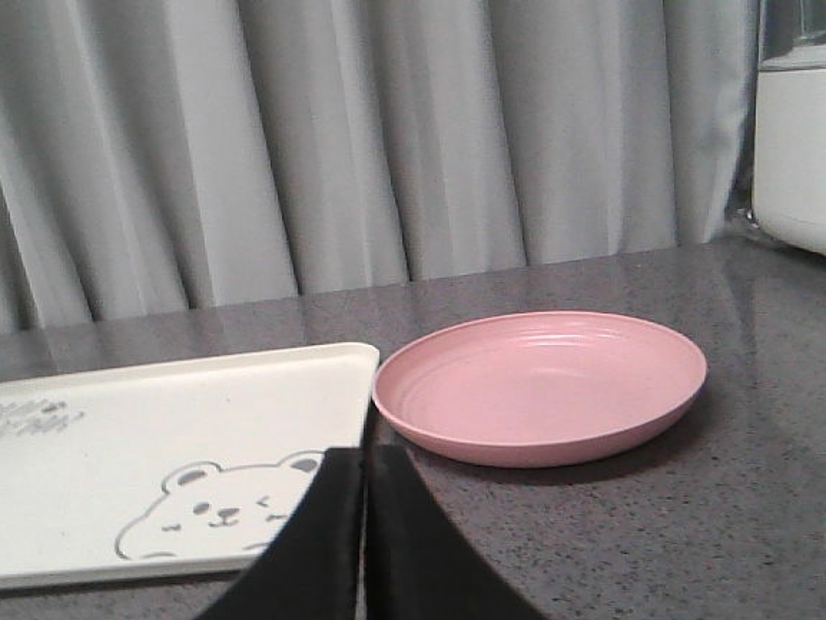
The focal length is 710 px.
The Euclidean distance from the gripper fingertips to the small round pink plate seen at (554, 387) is 0.359 metres.
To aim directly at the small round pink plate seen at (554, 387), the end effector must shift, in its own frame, down.
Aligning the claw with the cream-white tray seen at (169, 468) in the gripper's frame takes 0.119 metres to the left and 0.173 metres down.
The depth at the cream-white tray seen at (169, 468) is 0.442 metres.
